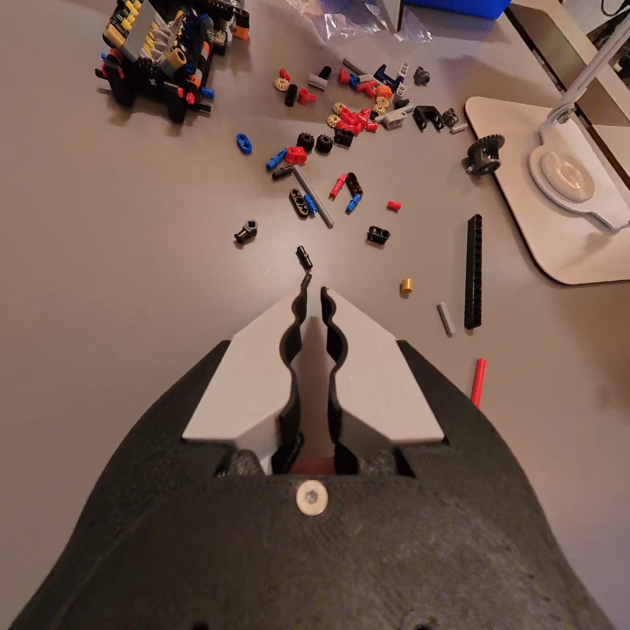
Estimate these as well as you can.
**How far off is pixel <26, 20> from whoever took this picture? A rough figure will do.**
0.19 meters

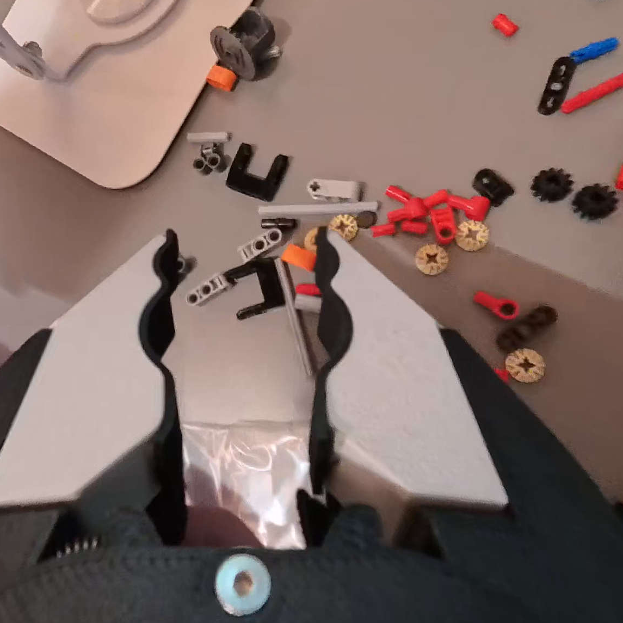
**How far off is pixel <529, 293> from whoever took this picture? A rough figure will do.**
0.19 meters

